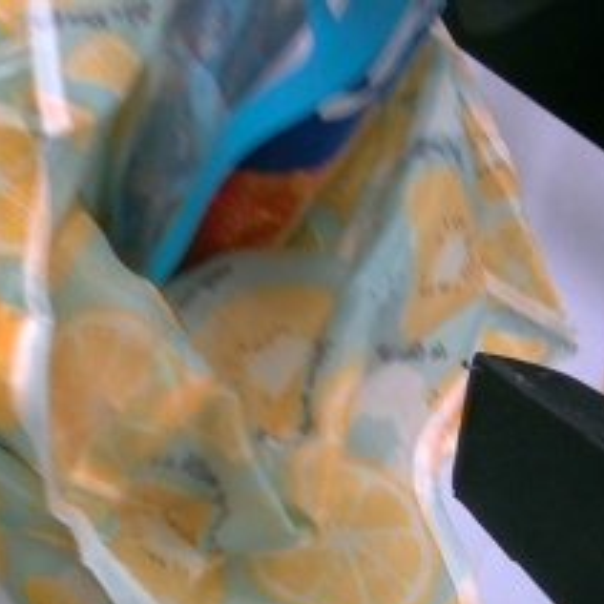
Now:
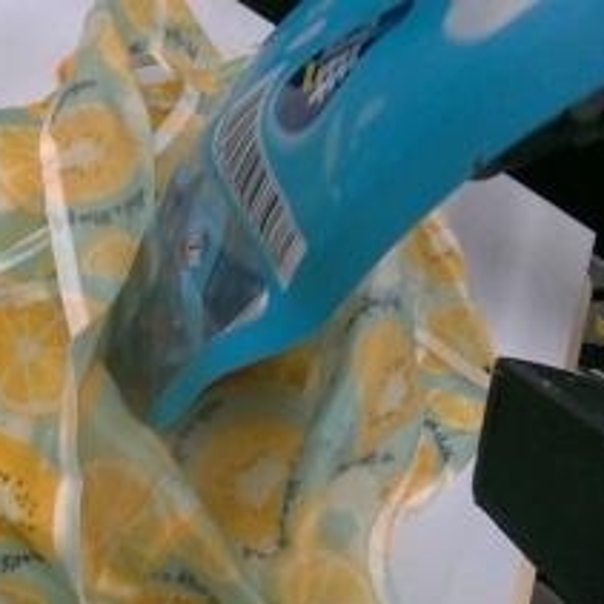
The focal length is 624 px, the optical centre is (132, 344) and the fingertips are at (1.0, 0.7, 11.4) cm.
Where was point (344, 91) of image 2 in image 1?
out of view
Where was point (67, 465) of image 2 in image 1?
[34, 303]
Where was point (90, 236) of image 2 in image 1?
[81, 40]
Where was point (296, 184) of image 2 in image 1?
out of view
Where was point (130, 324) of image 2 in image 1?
[123, 179]
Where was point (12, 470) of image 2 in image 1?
out of view
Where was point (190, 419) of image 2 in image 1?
[191, 285]
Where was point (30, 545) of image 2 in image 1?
out of view
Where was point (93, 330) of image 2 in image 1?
[77, 143]
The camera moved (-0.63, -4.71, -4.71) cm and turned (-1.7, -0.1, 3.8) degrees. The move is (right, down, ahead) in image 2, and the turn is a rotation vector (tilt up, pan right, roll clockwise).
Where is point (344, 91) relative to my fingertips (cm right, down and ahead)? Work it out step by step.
Same point in image 1: out of view, so can't triangulate
Estimated depth ~ 11.7 cm
Right of the camera = (x - centre x) * depth / focal length = (344 - 132) * 11.7 / 624 = 4.0 cm
Down from the camera = (y - centre y) * depth / focal length = (91 - 344) * 11.7 / 624 = -4.7 cm
From the fingertips = (right, down, depth) - fingertips = (4.0, -4.7, 11.7) - (1.0, 0.7, 11.4) = (3.0, -5.4, 0.3) cm
Between the fingers? no
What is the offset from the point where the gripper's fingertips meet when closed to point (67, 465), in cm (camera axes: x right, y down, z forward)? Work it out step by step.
Same point in image 1: (34, 303)
Lens distortion: small
Without the rotation = (34, 303) rotated by (1.7, 0.1, -3.8) degrees = (32, 291)
Disparity in y = 291 - 465 = -174 px
Pixels from centre = 291 - 344 = -53 px
Depth = (focal length * move down - pixels from centre * move ahead) / disparity = (624 * (-4.71) - (-53) * (-4.71)) / (-174) = (-2939.04 - 249.63) / (-174) = -3188.67 / (-174) = 18.3 cm
Right of the camera = (x - centre x) * depth / focal length = (67 - 132) * 18.3 / 624 = -1.9 cm
Down from the camera = (y - centre y) * depth / focal length = (465 - 344) * 18.3 / 624 = 3.5 cm
From the fingertips = (right, down, depth) - fingertips = (-1.9, 3.5, 18.3) - (1.0, 0.7, 11.4) = (-2.9, 2.8, 6.9) cm
Between the fingers? no
